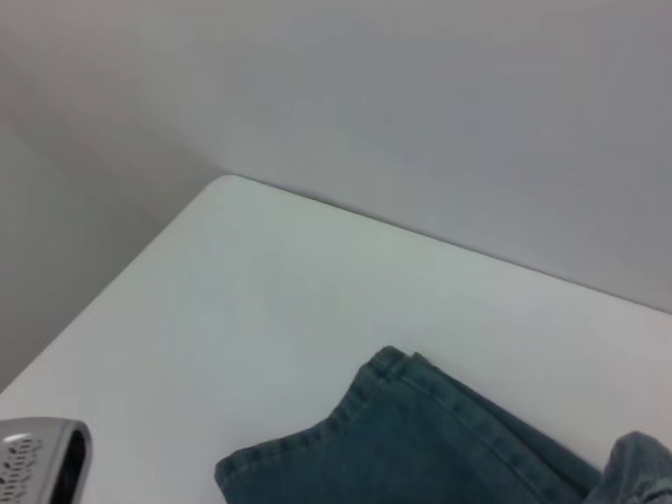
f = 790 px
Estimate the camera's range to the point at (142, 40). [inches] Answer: 29.2
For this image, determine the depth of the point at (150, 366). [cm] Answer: 74.6
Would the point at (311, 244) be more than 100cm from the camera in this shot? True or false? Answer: False
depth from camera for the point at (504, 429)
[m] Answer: 0.509
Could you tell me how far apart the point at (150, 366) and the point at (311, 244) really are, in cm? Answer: 19.0
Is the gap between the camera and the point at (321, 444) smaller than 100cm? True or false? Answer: True
